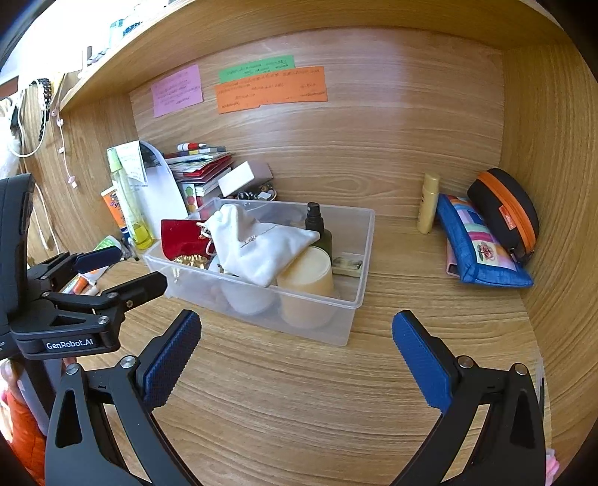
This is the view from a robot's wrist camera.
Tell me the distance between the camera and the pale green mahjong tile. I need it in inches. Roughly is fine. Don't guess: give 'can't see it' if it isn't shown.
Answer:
can't see it
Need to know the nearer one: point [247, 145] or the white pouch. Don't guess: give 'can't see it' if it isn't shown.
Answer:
In the comparison between point [247, 145] and the white pouch, the closer to the camera is the white pouch.
